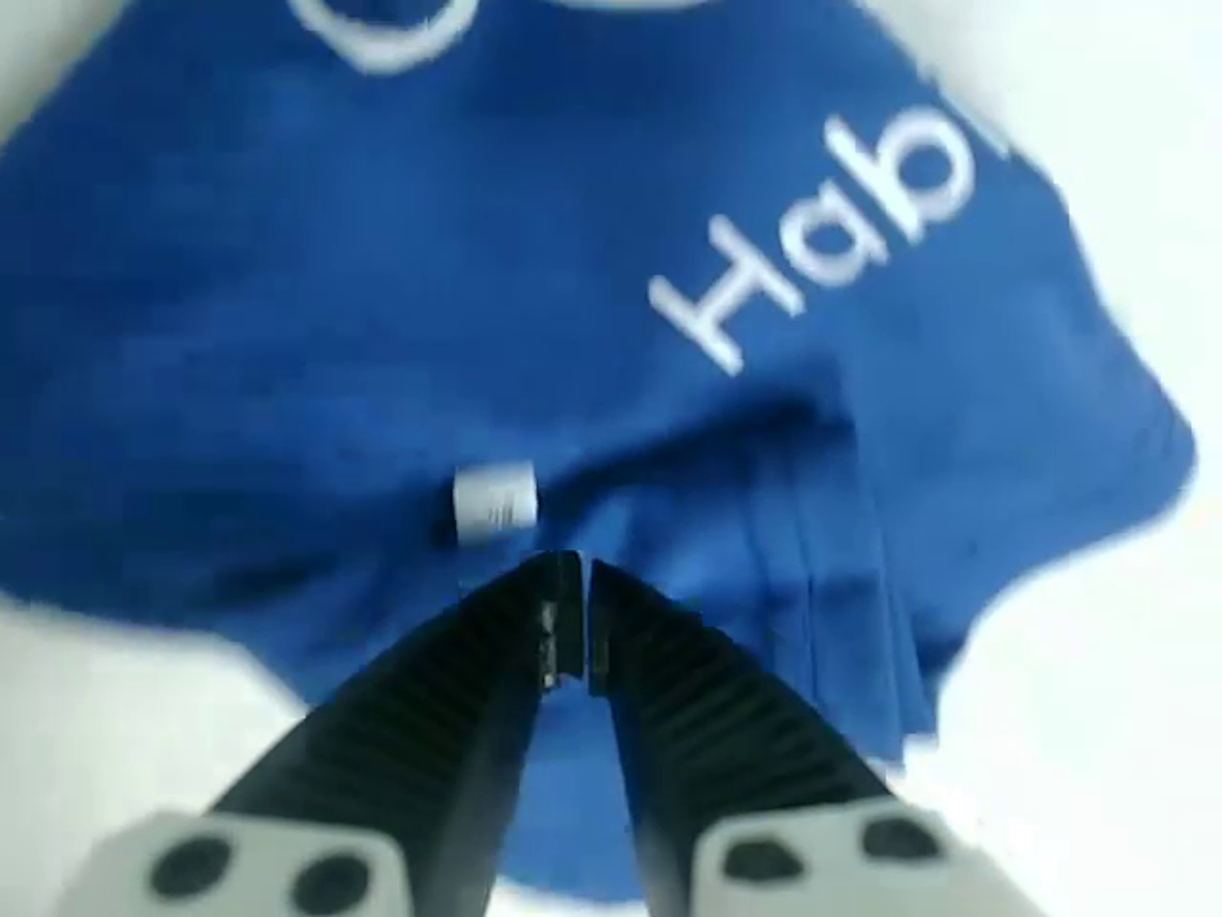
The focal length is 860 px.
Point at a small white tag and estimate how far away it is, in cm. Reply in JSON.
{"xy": [497, 501], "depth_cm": 14.9}
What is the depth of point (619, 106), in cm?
12.9
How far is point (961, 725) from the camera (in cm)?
18.6
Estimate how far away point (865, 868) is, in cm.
7.3
